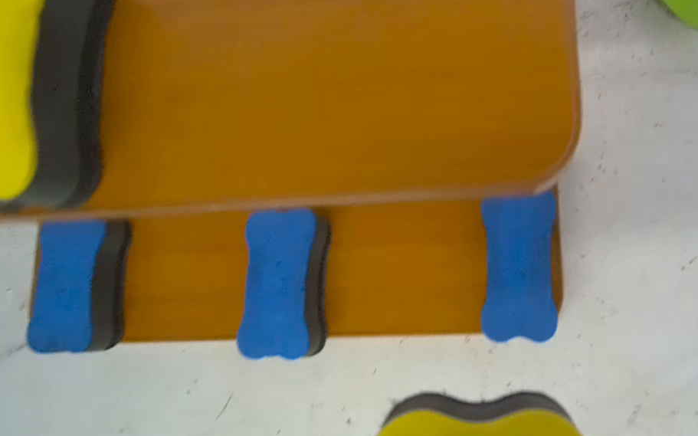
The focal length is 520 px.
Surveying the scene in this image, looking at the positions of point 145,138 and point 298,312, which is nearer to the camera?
point 145,138

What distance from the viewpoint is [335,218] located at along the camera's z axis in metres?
0.29

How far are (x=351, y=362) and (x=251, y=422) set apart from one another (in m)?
0.06

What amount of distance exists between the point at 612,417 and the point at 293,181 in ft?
0.65

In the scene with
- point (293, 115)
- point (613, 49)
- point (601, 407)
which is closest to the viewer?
point (293, 115)

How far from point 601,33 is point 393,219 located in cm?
15.1

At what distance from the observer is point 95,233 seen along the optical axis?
0.32m

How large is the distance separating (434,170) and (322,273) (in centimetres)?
15.8

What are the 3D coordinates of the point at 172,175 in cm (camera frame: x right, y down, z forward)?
(-4.8, -1.1, 16.5)

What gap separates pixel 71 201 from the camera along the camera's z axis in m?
0.17

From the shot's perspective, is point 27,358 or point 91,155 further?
point 27,358

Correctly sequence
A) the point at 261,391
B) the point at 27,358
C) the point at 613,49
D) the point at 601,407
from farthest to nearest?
the point at 27,358, the point at 261,391, the point at 613,49, the point at 601,407

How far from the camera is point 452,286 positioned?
0.870 ft

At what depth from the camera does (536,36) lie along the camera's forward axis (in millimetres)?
132

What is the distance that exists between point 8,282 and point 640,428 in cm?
37.5

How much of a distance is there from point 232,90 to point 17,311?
27.3 centimetres

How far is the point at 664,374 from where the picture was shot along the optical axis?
22.8 cm

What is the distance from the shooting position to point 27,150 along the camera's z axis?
157 mm

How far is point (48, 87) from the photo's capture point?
164 mm

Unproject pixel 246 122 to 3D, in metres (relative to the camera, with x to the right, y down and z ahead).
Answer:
(-0.027, -0.025, 0.158)

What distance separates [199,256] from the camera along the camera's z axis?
31.9 centimetres

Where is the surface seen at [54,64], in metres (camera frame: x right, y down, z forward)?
(-0.077, -0.039, 0.166)

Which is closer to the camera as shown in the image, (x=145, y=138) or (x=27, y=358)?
(x=145, y=138)
